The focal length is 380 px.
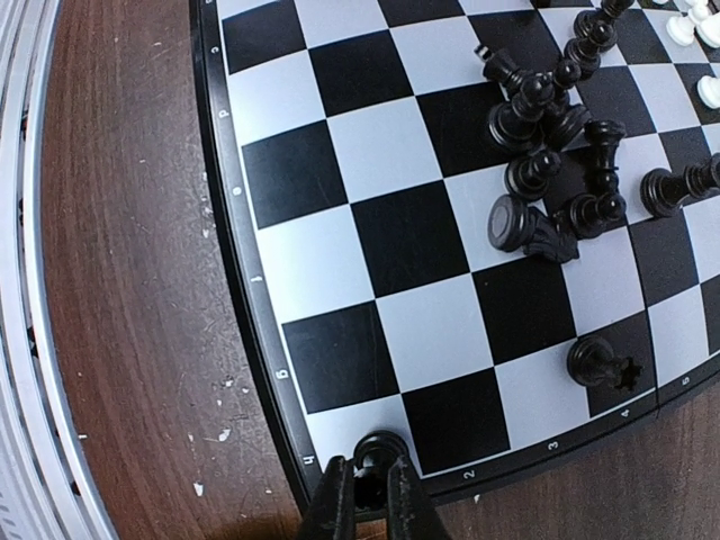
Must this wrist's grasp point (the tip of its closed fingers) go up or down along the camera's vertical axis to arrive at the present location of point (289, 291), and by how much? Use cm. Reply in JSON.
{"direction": "up", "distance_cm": 4.6}

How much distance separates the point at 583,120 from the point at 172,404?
0.604 ft

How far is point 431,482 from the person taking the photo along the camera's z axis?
0.115 m

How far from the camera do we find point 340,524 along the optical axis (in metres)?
0.062

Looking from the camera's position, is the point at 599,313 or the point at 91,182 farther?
the point at 91,182

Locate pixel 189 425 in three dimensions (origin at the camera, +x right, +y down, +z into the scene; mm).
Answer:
(-73, 66, 137)

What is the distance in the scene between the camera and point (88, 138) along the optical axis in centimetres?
14.8

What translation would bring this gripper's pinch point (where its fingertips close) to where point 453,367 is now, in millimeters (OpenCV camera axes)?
(26, -23, 25)

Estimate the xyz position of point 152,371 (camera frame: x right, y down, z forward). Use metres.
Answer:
(-0.090, 0.044, 0.139)

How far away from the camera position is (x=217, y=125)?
126 millimetres

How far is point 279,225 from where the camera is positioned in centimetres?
12.2

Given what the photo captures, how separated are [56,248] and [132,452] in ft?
0.344

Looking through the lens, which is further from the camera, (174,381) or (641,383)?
(174,381)

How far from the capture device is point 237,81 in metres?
0.126

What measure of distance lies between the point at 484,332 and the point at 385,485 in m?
0.057

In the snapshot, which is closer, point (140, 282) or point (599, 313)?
point (599, 313)

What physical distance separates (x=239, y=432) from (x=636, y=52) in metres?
0.231

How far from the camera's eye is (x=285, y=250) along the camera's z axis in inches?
4.79

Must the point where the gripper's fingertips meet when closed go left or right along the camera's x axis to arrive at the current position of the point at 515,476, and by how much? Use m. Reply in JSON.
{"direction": "right", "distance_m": 0.051}

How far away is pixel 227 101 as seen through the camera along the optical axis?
0.126 m

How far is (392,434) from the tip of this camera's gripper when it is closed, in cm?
2.2

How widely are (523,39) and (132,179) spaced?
0.173 meters

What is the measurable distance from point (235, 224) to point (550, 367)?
11.6 cm

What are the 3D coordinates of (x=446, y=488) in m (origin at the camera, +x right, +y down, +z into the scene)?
(0.028, 0.077, 0.115)

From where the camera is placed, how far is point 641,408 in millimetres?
112
